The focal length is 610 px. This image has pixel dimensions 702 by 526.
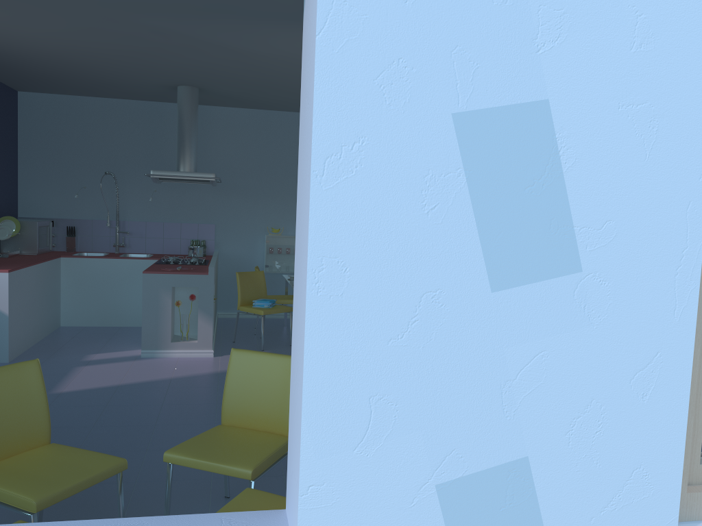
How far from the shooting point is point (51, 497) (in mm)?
1967

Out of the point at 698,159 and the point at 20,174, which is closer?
the point at 698,159

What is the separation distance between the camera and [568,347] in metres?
1.12

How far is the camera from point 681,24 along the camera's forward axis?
1.11 metres

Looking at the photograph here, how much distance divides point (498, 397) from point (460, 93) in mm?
545

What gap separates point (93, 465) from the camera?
219cm

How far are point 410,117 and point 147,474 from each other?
2593 mm

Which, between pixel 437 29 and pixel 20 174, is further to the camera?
pixel 20 174

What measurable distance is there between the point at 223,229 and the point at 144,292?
2.13m

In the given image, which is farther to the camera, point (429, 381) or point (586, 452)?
point (586, 452)

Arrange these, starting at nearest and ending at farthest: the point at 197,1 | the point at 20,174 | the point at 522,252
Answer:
the point at 522,252, the point at 197,1, the point at 20,174

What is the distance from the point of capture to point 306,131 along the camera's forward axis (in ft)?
3.55

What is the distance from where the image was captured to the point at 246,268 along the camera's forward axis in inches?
289

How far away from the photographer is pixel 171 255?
23.1 ft

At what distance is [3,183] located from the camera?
6.32 meters

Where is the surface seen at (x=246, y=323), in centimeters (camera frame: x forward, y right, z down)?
(702, -121, 70)

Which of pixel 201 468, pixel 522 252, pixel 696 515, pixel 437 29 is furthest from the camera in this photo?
pixel 201 468

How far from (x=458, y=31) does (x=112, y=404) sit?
3.70 metres

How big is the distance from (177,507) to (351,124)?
2260 mm

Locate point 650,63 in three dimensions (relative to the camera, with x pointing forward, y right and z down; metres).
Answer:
(1.10, 0.54, -0.36)

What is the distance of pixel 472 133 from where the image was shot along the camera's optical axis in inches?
41.4

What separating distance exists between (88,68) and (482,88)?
521cm

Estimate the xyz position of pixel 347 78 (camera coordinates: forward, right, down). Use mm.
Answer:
(1001, -5, -304)
